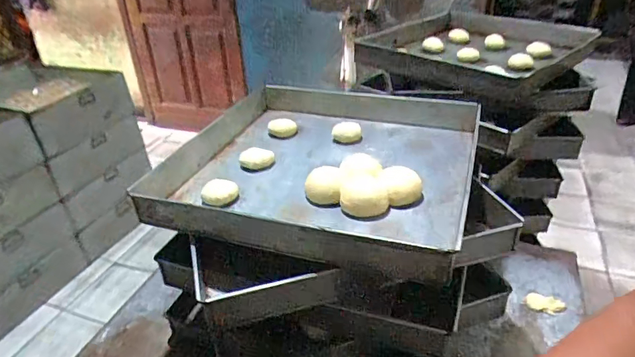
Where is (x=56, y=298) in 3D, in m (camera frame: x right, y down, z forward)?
(-1.093, 0.501, 1.855)

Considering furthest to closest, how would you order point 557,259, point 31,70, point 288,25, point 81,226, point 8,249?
point 288,25 > point 31,70 > point 81,226 > point 8,249 > point 557,259

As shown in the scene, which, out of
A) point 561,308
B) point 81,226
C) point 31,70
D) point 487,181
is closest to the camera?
point 561,308

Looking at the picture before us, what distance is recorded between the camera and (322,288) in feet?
2.014

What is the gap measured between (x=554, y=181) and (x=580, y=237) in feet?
4.131

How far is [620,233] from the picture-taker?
6.744ft

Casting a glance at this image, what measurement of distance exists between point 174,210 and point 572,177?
2.433 metres

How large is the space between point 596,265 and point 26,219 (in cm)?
252.9

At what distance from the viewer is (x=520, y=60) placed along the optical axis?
3.400 feet

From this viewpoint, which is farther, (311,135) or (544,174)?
(544,174)

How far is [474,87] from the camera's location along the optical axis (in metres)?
0.941

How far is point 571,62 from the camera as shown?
3.243ft

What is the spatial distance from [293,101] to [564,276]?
2.141ft

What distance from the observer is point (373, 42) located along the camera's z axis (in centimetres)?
111.6

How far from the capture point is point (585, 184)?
2.368 metres

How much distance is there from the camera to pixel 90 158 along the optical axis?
2.068m

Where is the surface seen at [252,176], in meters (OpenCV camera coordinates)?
(-0.113, -0.003, 0.764)

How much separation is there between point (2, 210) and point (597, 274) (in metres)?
2.387

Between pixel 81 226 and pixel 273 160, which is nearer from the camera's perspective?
pixel 273 160

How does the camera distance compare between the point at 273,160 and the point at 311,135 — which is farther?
the point at 311,135

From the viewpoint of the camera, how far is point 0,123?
1.735 m

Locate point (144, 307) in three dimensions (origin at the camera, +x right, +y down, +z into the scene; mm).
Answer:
(-334, 249, 855)

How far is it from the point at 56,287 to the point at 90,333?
0.298 metres
